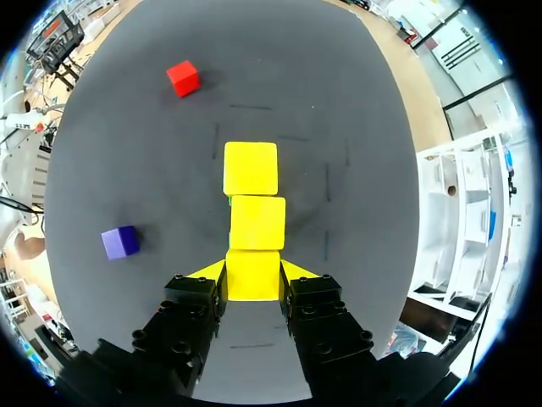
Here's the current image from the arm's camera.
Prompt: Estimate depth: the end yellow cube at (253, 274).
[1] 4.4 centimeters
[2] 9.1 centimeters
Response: [2] 9.1 centimeters

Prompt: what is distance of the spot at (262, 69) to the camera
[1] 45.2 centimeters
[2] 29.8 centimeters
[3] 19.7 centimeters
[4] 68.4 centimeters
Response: [3] 19.7 centimeters

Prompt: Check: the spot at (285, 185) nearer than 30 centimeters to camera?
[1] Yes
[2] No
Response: [1] Yes

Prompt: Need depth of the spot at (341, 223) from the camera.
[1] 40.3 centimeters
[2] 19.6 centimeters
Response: [2] 19.6 centimeters

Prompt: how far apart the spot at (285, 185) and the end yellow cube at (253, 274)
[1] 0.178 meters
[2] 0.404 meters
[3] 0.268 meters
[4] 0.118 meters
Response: [4] 0.118 meters

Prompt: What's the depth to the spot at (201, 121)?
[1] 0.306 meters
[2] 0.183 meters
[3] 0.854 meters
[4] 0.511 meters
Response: [2] 0.183 meters

